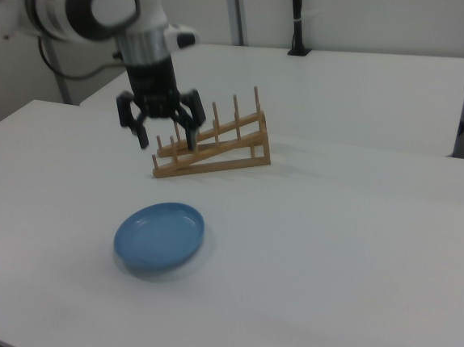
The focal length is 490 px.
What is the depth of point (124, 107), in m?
0.841
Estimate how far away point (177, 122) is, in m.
0.821
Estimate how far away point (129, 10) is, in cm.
68.0
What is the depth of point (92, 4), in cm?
63.9
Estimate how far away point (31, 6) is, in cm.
68.7
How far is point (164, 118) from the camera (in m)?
0.835
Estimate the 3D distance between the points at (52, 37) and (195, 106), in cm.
24.0
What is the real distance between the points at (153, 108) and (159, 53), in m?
0.107
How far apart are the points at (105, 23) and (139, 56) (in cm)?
9.7
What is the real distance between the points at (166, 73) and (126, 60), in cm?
6.6
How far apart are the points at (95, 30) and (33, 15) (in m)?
0.106
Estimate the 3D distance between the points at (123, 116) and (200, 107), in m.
0.139
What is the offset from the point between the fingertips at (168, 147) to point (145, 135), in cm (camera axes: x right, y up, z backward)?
-4.2, 2.0, -0.9
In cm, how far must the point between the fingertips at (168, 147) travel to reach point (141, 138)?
4.9
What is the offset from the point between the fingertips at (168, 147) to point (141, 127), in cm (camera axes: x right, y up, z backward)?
-4.7, 3.6, 0.3
